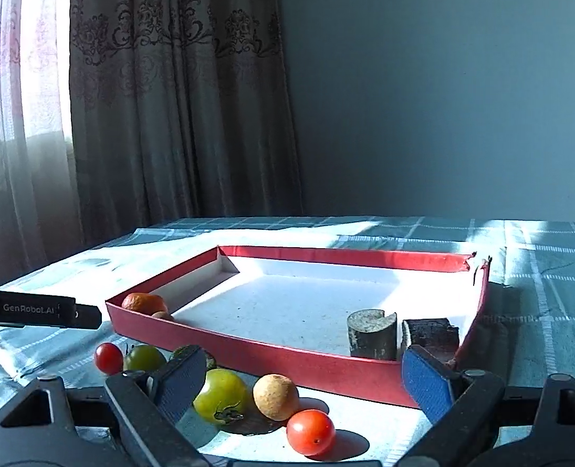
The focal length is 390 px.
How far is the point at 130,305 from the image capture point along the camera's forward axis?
339mm

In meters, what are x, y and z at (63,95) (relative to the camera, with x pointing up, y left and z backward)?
(0.396, 0.629, -0.929)

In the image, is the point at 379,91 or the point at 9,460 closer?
the point at 9,460

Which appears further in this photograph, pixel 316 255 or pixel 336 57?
pixel 336 57

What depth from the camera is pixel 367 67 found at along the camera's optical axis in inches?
48.50

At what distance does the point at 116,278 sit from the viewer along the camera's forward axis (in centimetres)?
52.9

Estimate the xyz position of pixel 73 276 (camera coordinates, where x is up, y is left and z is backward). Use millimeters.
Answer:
(-64, 342, -560)

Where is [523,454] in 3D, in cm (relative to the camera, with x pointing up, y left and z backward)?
(-3.7, -4.0, -5.0)

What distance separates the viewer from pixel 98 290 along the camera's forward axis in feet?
1.583

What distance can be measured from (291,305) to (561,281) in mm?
285

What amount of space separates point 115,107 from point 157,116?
0.140m

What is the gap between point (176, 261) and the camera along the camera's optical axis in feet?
1.896

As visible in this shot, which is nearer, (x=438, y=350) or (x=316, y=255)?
(x=438, y=350)

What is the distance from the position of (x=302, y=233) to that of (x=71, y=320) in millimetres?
459

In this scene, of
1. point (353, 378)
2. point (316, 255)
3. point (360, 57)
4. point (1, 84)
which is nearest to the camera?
point (353, 378)

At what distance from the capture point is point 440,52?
1.048 m

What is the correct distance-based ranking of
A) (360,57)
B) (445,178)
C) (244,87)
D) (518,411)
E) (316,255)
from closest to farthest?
1. (518,411)
2. (316,255)
3. (445,178)
4. (360,57)
5. (244,87)

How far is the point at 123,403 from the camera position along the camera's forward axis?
0.075 meters

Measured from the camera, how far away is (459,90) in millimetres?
1039

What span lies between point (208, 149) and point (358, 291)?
947mm

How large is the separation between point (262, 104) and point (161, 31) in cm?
49.0

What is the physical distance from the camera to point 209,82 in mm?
1188

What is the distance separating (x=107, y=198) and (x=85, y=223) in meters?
0.134
